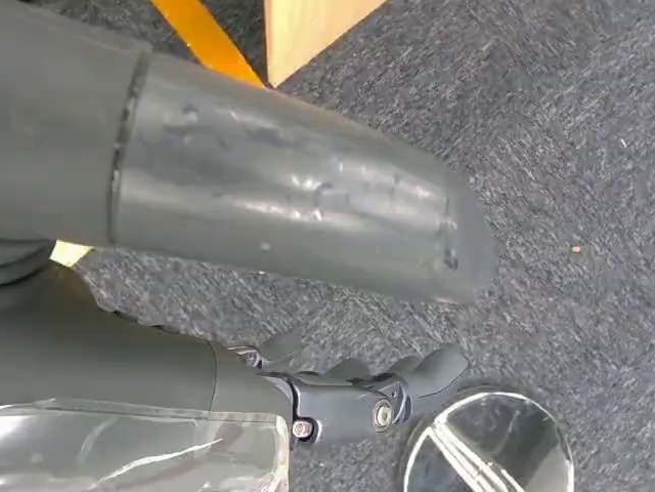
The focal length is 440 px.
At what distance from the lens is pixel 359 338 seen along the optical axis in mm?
720

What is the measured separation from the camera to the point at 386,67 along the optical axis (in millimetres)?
719

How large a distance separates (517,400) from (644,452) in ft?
0.958

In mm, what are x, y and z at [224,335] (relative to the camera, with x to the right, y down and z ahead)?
(-158, 139, 694)

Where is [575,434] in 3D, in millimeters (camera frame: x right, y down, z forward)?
(444, 336, 759)

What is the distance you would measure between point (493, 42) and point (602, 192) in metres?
0.328

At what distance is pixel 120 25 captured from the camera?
25.97 inches

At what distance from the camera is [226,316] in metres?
0.694

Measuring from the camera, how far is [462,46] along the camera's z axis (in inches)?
28.87

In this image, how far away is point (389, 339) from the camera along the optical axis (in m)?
0.726

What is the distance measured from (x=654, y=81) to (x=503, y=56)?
30.3 cm

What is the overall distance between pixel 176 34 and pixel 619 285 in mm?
855

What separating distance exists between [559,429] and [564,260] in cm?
29.7

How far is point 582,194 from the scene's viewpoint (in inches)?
29.99

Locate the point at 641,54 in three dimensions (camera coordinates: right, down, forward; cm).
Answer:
(57.3, -34.9, 77.3)

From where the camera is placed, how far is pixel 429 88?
0.728m

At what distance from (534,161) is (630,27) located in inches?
12.41

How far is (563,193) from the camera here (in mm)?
757
